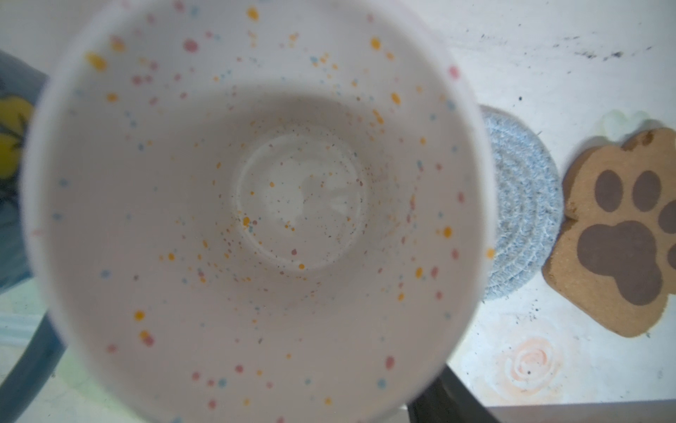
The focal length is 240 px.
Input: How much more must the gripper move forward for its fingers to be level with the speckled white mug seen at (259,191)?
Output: 6.3 centimetres
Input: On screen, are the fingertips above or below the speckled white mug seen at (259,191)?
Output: below
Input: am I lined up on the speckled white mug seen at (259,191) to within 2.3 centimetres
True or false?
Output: false
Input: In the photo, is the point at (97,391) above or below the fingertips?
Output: below
